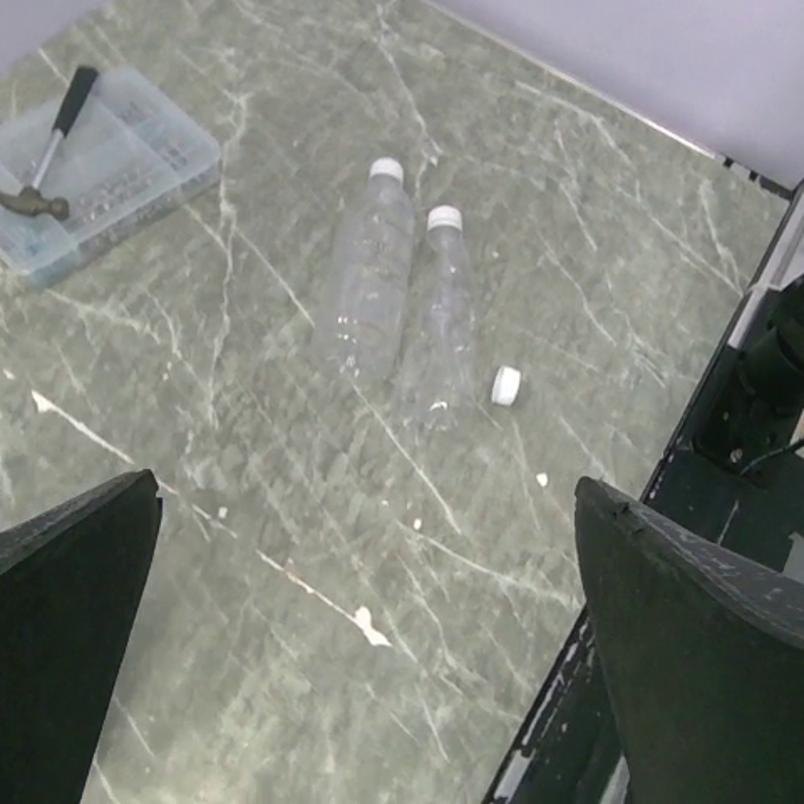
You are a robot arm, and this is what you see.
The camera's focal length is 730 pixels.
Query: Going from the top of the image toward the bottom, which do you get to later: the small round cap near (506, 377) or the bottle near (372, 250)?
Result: the small round cap
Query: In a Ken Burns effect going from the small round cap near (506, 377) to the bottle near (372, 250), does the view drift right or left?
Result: left
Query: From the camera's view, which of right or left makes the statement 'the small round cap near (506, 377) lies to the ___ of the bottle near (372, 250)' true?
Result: right
